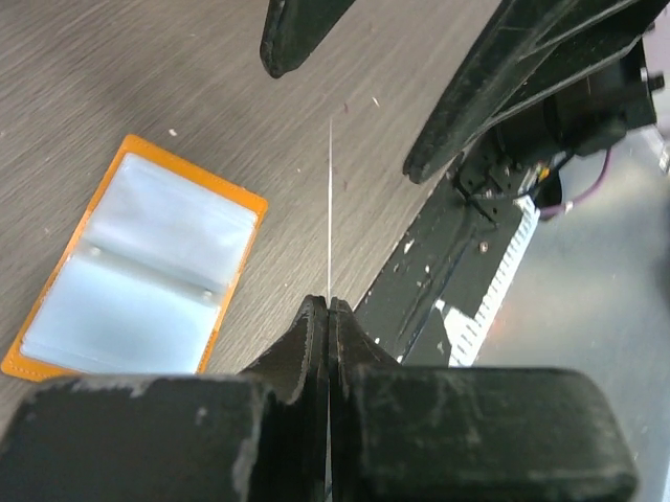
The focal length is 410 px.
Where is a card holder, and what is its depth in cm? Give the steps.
Location: (133, 300)
Opposite edges: (65, 251), (219, 327)
Apparent size = √((219 - 65)² + (327 - 251)²) = 172 px
True size ≈ 10.3 cm
Distance from the camera = focal length · true size / apparent size = 410 · 10.3 / 172 = 24.6 cm
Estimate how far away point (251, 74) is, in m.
0.324
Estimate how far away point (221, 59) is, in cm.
31.3
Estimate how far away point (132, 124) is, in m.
0.275
